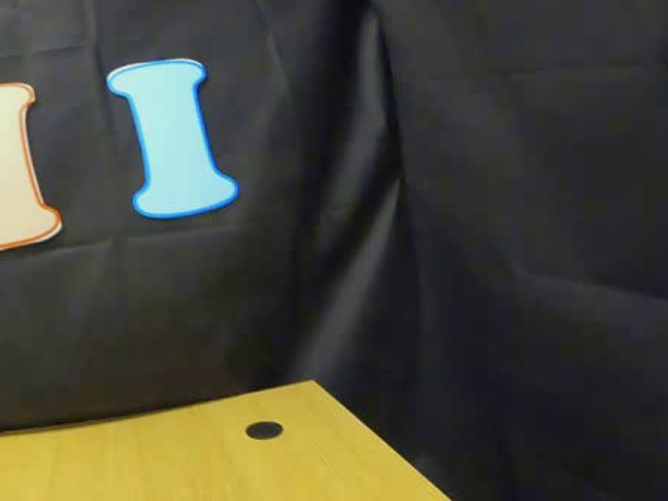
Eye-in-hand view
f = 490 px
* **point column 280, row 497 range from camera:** 50.8 cm
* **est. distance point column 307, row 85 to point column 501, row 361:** 65.7 cm
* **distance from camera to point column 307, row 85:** 87.7 cm
